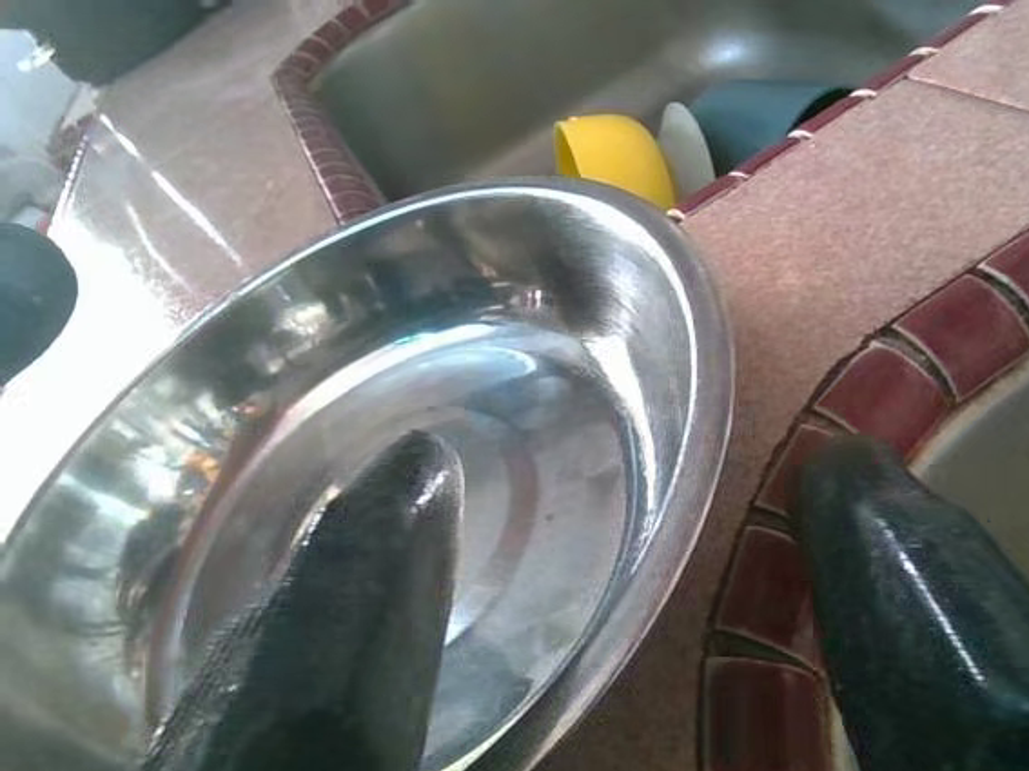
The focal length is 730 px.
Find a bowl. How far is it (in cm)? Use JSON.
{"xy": [610, 149], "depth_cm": 35.4}
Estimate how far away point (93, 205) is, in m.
0.389
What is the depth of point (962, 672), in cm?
6.0
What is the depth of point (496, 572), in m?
0.137
